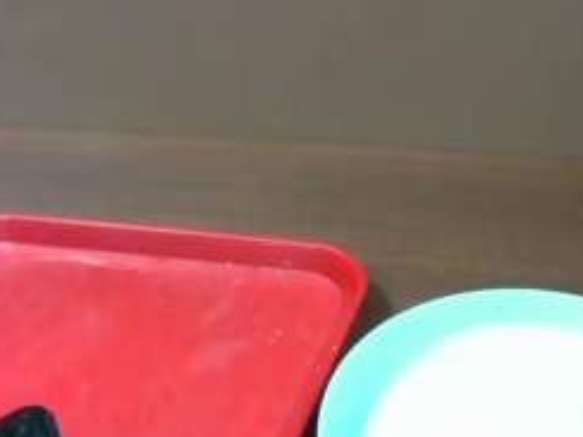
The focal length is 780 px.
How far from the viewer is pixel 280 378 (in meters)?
0.392

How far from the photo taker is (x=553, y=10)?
0.544 metres

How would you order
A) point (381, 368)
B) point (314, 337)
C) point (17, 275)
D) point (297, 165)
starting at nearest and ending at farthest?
1. point (381, 368)
2. point (314, 337)
3. point (17, 275)
4. point (297, 165)

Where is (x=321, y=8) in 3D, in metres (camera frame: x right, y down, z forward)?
(0.024, -0.165, 0.604)

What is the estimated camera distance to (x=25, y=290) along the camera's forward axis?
1.608ft

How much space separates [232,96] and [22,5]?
19.4 centimetres

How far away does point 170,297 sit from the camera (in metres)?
0.467

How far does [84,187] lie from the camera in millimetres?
617

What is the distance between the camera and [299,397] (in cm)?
37.2

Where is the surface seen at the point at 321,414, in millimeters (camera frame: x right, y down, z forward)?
(14, 80, 327)

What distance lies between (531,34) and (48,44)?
1.349 feet

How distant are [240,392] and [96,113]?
0.407 meters

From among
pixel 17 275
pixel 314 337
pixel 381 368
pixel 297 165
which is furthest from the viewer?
pixel 297 165

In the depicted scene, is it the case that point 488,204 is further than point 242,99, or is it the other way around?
point 242,99

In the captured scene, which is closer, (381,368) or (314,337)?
(381,368)

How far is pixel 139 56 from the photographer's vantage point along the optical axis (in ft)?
2.230

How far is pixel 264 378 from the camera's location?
0.393 metres

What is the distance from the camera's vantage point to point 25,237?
0.541 metres

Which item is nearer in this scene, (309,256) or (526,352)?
(526,352)

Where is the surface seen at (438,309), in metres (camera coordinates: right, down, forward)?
(0.072, 0.044, 0.375)

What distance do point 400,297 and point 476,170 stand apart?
0.571 ft

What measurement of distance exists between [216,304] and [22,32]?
376 mm

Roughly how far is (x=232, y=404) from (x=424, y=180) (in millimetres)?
259
